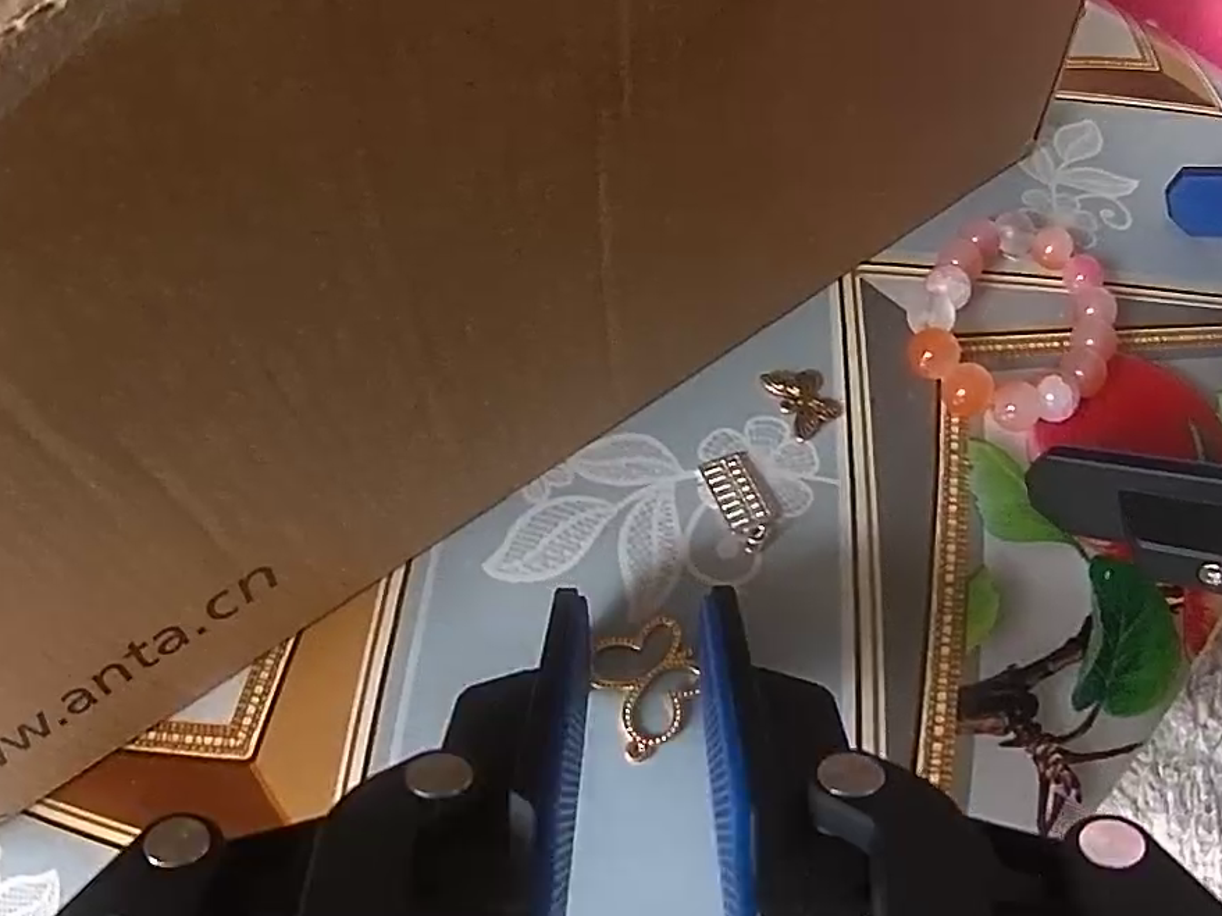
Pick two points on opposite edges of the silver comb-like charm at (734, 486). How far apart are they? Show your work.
Actual size ≈ 1.8 cm
Opposite edges: (716, 457), (768, 540)
Size in pixels = √((768 − 716)² + (540 − 457)²) = 98 px
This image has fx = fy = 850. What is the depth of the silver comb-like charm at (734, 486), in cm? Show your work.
Distance = focal length × actual size / size in pixels = 850 × 1.8 / 98 = 15.6 cm
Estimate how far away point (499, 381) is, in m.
0.124
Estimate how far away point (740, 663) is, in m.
0.102
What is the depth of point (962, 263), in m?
0.171
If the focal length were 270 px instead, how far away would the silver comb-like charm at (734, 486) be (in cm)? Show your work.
Distance = focal length × actual size / size in pixels = 270 × 1.8 / 98 = 5.0 cm
